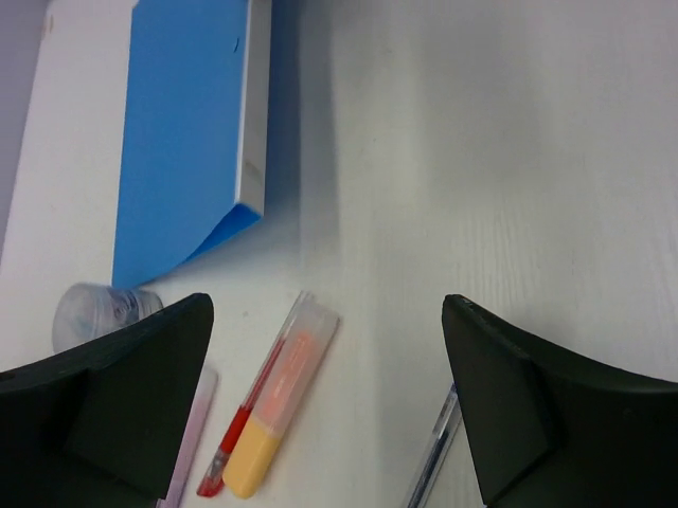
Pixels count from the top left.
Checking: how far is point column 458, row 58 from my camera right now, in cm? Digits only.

22.8

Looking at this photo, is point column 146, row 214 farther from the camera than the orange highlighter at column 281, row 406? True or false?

true

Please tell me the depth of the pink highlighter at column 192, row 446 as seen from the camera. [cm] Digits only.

27.2

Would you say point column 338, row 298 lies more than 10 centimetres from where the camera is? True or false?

true

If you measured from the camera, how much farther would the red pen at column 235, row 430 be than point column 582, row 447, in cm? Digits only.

18.8

